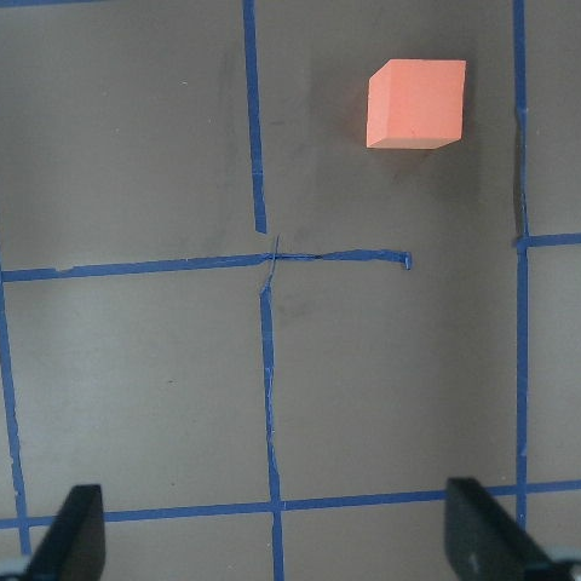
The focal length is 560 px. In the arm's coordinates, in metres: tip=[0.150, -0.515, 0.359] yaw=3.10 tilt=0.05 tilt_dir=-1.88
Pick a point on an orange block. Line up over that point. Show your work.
Orange block: at (418, 103)
Going straight down, the gripper lands at: (239, 334)
Error right in the image ≈ 0.140 m
Error up in the image ≈ 0.187 m
Image right, in the arm's axes = (cos(yaw), sin(yaw)) = (cos(3.10), sin(3.10)) = (-0.999, 0.042)
Image up, in the arm's axes = (-sin(yaw), cos(yaw)) = (-0.042, -0.999)
Move = error right × image right + error up × image up = 0.140 × (-0.999, 0.042) + 0.187 × (-0.042, -0.999) = (-0.148, -0.181) m
New position = tip + move = (0.150, -0.515) + (-0.148, -0.181) = (0.002, -0.696) m
Distance to move = √((-0.148)² + (-0.181)²) = 0.234 m
Lined up before moving (within 0.02 m)? 0.234 ≥ 0.02, so no
